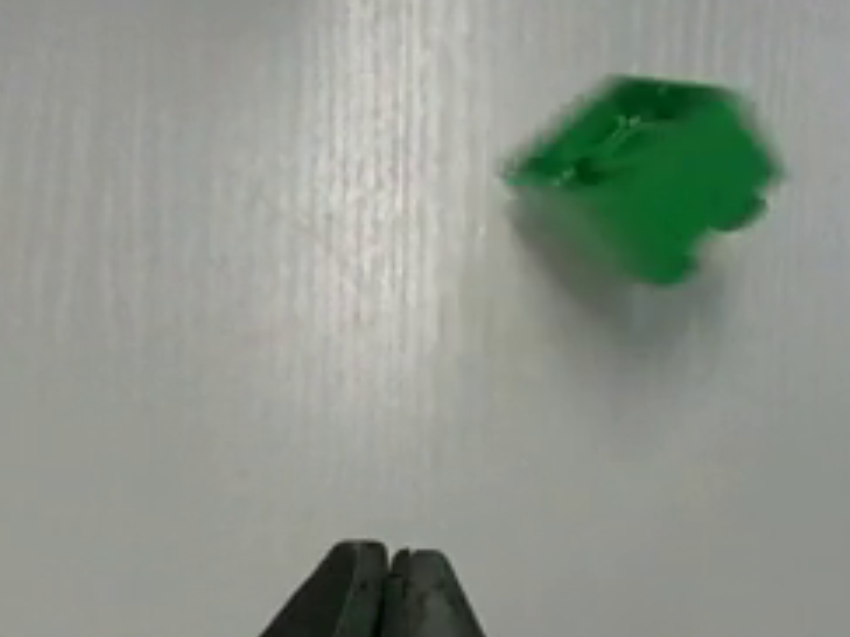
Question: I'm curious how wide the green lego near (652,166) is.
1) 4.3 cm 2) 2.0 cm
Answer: 1

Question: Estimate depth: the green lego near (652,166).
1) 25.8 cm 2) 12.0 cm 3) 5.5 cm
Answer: 1

